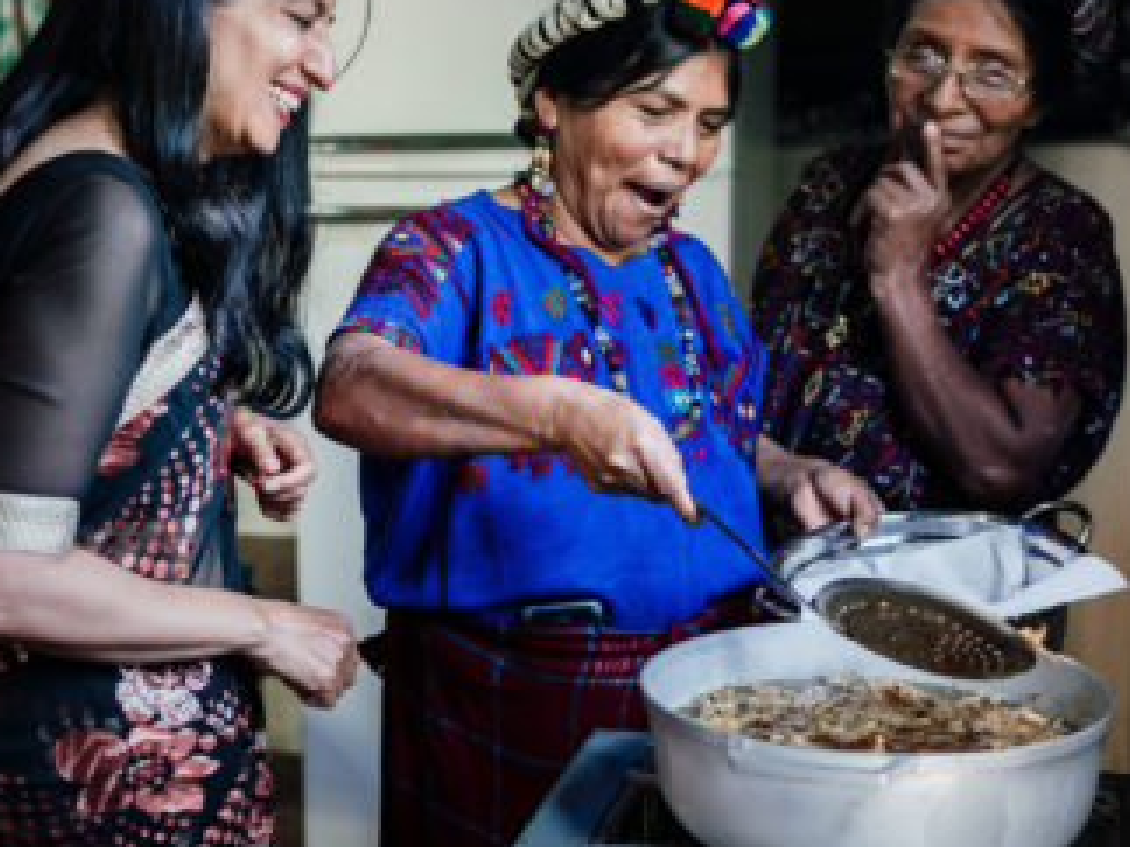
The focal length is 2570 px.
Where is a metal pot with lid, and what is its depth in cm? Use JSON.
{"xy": [939, 533], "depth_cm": 241.6}
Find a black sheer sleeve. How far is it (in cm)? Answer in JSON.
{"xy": [54, 327], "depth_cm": 209.9}
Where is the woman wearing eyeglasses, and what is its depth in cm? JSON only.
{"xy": [956, 232], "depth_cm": 288.8}
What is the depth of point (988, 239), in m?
2.866
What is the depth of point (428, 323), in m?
2.577
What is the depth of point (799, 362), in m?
2.946
